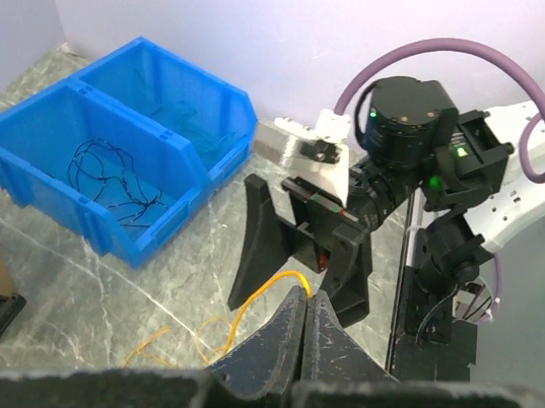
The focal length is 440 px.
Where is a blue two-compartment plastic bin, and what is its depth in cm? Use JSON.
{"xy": [116, 151], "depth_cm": 65.5}
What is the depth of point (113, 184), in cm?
65.4
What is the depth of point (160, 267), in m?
0.60
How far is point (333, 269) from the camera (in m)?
0.33
